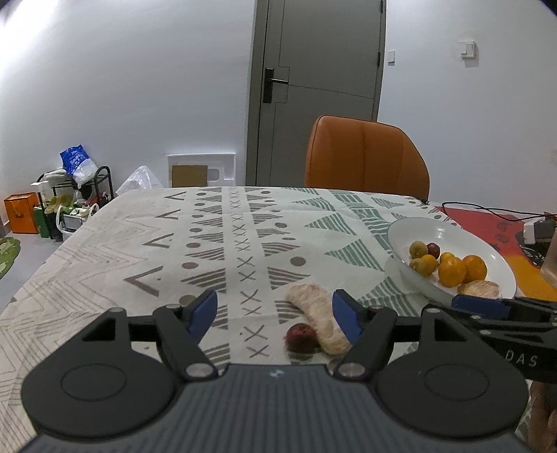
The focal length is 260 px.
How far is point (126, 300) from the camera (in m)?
0.22
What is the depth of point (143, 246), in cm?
30.8
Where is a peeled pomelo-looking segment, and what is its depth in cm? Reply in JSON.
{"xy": [319, 315], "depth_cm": 22.2}
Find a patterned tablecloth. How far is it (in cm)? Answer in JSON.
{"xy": [139, 251], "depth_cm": 29.9}
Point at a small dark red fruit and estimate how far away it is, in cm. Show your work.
Position in the image: (301, 337)
Edge pixels: (284, 342), (317, 336)
Span in the image = sqrt((317 - 284)^2 + (342 - 336)^2) = 34 px
Physical span: about 2.7 cm
Depth = focal length * physical span / span in the image = 260 * 2.7 / 34 = 20.6 cm
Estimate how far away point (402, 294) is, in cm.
26.4
